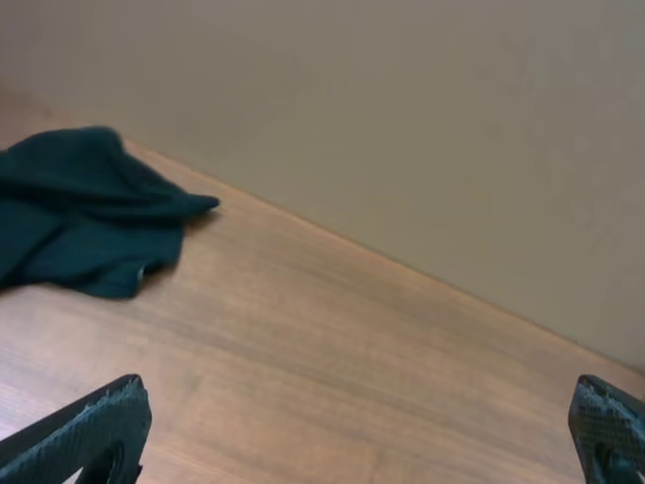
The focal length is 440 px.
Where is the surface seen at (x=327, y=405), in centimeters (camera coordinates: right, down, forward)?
(0.5, 14.7, 39.3)

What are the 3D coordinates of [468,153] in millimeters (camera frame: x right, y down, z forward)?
(171, -103, 496)

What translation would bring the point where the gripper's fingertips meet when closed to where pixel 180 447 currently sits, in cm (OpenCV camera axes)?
(-11.0, 11.4, 23.0)

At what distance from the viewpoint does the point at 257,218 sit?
0.569 m

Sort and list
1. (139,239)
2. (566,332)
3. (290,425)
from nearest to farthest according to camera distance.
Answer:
(290,425)
(139,239)
(566,332)

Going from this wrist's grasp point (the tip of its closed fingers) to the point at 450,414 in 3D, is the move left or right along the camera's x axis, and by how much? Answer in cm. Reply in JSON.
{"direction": "right", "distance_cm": 12.3}

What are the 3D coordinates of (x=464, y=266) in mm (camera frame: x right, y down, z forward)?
(196, 34, 587)

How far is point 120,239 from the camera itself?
42.7 centimetres

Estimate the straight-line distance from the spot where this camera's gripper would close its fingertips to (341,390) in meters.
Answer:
0.333

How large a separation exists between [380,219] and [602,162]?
27.1 centimetres

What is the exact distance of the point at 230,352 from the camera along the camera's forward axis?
401 millimetres

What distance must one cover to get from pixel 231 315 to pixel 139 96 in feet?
1.030

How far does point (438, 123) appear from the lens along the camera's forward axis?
48.5 centimetres

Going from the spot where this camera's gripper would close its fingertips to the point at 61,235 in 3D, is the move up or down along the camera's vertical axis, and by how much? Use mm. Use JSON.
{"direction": "up", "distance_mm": 39}

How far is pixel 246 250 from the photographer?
1.692ft

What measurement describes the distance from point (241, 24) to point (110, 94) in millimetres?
204

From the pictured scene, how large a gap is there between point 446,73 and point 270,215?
0.918 ft

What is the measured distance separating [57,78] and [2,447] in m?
0.628

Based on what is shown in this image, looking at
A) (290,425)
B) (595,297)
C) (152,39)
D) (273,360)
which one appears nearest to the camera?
(290,425)

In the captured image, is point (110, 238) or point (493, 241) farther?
point (493, 241)

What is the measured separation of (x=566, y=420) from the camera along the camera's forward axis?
0.485 m

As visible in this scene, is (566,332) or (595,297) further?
(566,332)

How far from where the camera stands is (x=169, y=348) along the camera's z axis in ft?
1.255

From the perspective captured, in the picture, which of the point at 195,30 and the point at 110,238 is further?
the point at 195,30

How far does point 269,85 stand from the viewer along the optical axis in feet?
1.679

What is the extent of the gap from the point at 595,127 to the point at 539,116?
0.061 m

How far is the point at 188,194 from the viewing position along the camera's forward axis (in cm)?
51.2
